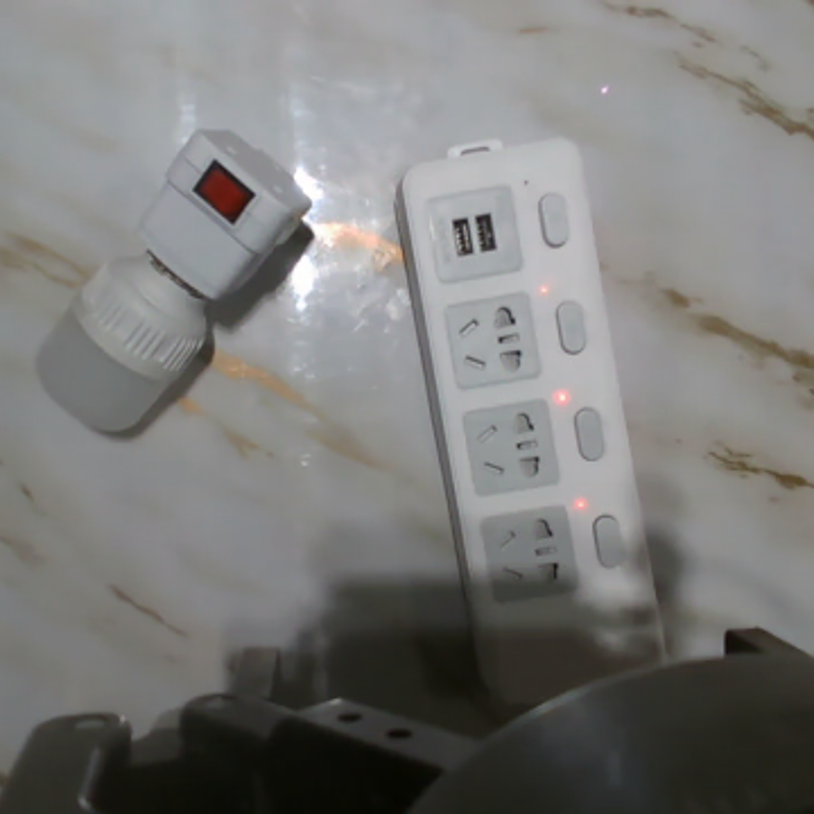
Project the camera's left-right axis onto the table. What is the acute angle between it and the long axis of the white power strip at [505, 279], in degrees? 80
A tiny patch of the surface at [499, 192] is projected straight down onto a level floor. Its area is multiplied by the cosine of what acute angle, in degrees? 2
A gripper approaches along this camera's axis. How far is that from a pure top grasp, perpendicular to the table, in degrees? 5
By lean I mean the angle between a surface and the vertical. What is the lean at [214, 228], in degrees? 66
